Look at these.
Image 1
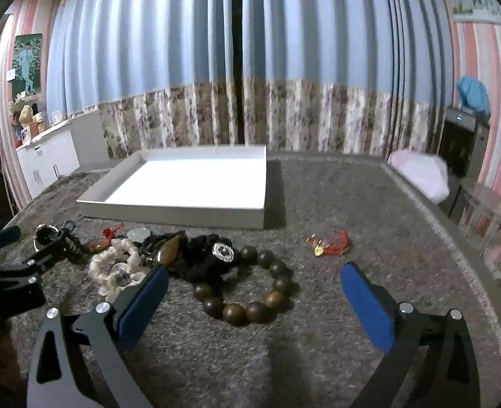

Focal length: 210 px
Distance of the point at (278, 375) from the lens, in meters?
0.121
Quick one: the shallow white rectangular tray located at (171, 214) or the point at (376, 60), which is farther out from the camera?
point at (376, 60)
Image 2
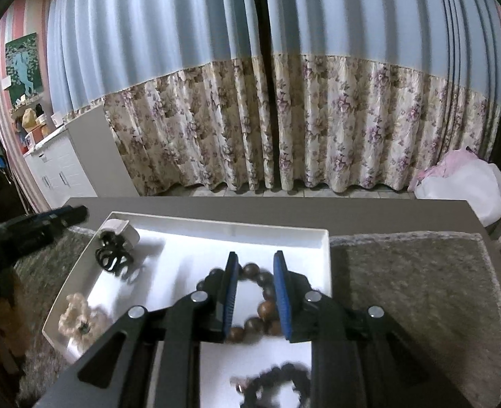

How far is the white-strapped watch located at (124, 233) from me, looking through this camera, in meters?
0.242
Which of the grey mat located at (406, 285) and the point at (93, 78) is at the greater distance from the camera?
point at (93, 78)
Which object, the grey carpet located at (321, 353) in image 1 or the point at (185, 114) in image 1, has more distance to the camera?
point at (185, 114) in image 1
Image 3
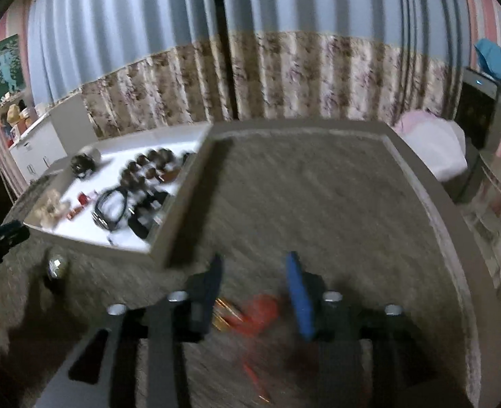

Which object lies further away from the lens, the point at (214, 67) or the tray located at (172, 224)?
point at (214, 67)
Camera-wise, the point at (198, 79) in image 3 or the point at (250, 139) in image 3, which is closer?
point at (250, 139) in image 3
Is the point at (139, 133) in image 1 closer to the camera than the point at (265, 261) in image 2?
nope
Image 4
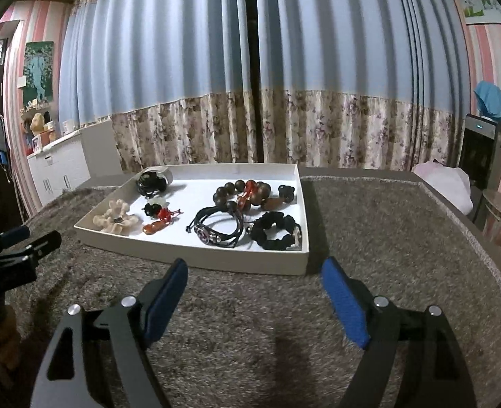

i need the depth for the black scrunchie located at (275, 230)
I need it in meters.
0.268
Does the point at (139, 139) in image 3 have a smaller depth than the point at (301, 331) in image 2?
nope
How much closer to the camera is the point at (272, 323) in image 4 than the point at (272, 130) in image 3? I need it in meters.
0.190
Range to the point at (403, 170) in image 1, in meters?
1.142
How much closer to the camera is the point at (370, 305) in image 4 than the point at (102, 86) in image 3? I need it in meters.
1.100
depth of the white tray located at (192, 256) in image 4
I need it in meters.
0.207
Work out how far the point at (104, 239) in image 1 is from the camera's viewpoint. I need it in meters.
0.252
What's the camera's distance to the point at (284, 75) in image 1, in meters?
1.292
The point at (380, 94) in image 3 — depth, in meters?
1.155
